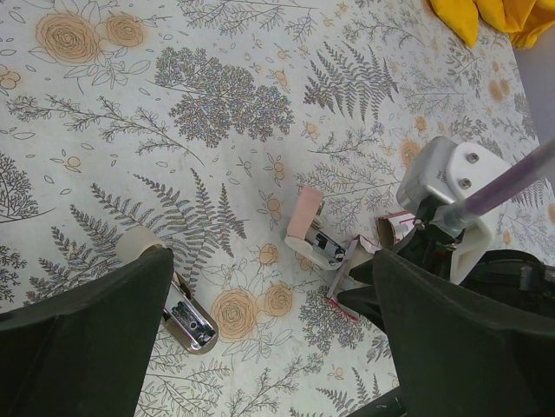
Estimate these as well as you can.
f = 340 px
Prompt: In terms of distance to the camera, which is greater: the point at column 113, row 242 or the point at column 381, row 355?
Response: The farther one is the point at column 381, row 355.

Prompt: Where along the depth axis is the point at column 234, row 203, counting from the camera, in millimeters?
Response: The camera is 282 millimeters from the point at column 234, row 203.

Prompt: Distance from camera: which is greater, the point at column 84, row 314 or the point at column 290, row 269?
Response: Looks like the point at column 290, row 269.

